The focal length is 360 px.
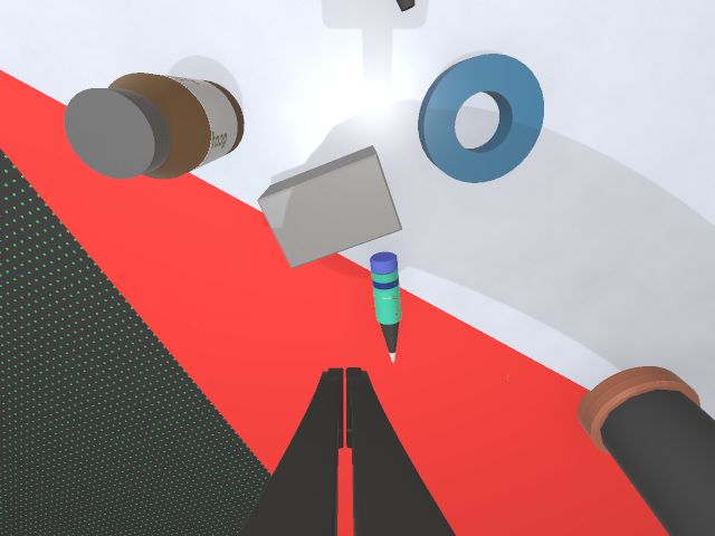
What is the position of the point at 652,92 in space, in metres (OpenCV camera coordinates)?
(0.175, -0.104, 0.212)

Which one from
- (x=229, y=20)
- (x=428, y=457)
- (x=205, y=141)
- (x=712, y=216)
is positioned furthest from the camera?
(x=428, y=457)

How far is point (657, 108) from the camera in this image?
0.708 ft

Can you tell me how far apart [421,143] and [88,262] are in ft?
4.20

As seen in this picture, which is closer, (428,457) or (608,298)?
(608,298)

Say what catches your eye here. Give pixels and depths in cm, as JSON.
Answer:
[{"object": "marker", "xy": [387, 296], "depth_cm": 24.6}, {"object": "block", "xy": [331, 208], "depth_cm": 19.7}, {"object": "bottle", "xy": [153, 125], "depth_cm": 12.6}]

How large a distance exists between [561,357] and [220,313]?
277 mm

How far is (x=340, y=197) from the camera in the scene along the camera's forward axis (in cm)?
19.4

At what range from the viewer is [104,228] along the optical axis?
0.24 meters

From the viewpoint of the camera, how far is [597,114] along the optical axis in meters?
0.22

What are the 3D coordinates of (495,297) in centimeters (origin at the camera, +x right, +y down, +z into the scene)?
(10.4, 2.2, 27.0)

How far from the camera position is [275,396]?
1.022 feet

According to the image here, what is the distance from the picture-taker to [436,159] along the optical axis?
207 mm

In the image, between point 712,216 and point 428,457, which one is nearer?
point 712,216

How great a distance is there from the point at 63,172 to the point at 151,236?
62mm

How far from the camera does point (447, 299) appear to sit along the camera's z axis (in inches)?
10.63

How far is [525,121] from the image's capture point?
199 millimetres

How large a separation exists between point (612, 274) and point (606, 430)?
5.39 inches
